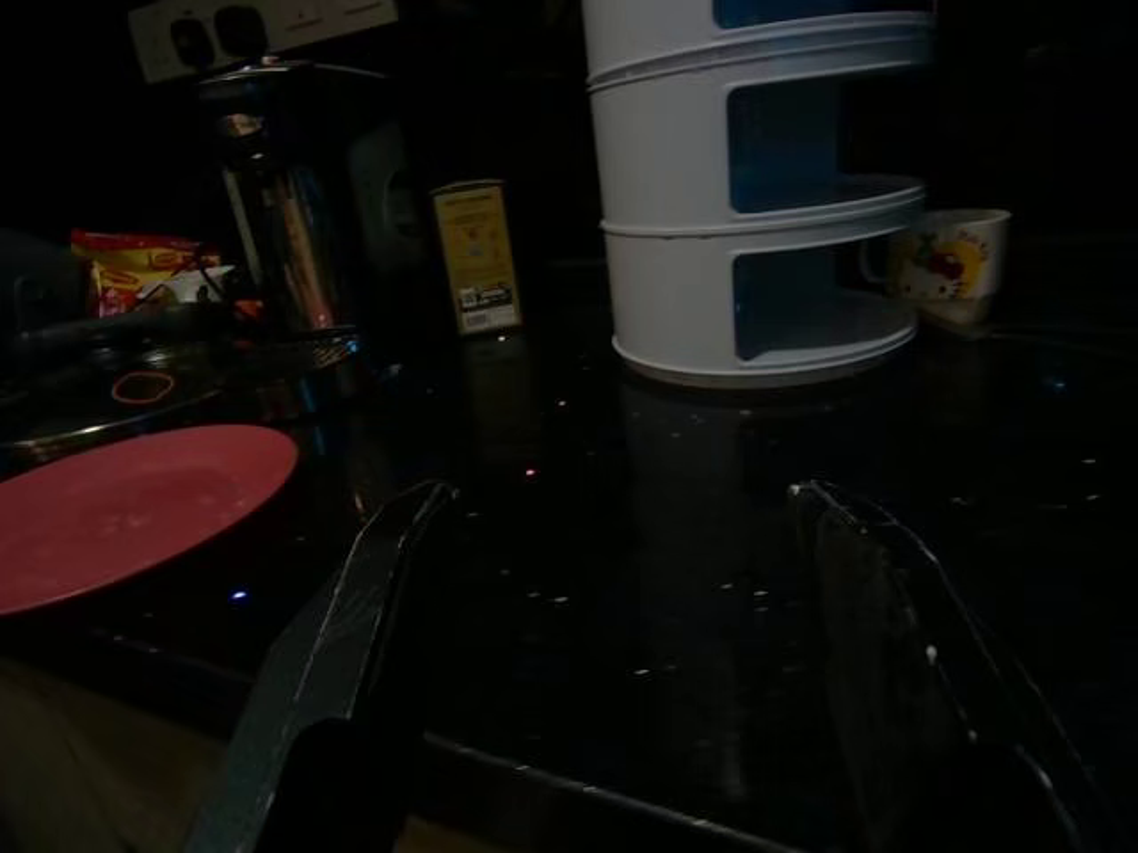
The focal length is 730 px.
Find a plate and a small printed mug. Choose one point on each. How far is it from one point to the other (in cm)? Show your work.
Plate: pixel (96, 516), depth: about 42.9 cm
Small printed mug: pixel (946, 262), depth: about 54.2 cm
Gap in the image plane: about 59.3 cm
Depth gap = 54.2 - 42.9 = 11.3 cm
Total distance = sqrt(gap in the image plane^2 + depth gap^2) = sqrt(59.3^2 + 11.3^2) = 60.4 cm
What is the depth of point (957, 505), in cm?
32.7
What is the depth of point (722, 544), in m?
0.32
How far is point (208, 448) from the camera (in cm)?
49.1
